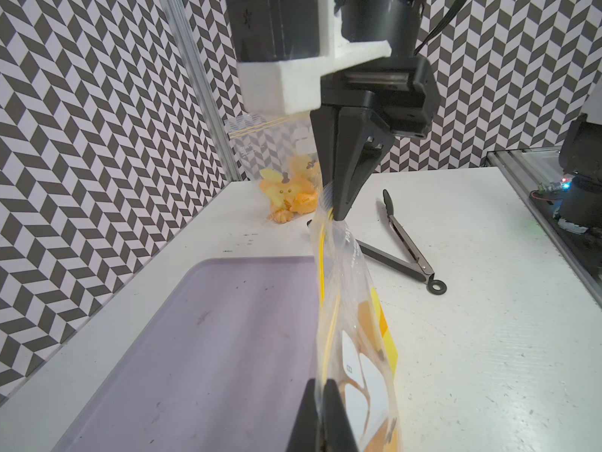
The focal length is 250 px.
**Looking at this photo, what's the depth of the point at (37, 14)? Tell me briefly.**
Relative to the camera, the point at (37, 14) sits at a depth of 39.8 cm.

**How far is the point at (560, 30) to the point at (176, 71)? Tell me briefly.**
Measured point to point, the point at (560, 30) and the point at (176, 71) are 81.2 cm apart.

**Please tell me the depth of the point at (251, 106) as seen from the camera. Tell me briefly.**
The depth of the point at (251, 106) is 12.5 cm.

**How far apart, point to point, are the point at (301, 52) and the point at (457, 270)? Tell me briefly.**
The distance from the point at (301, 52) to the point at (457, 270) is 34.1 cm.

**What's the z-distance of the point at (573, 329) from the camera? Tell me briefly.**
The point at (573, 329) is at a depth of 25.2 cm.

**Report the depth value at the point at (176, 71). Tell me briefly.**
The depth of the point at (176, 71) is 64.7 cm.

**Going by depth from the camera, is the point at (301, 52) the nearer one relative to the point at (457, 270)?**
yes

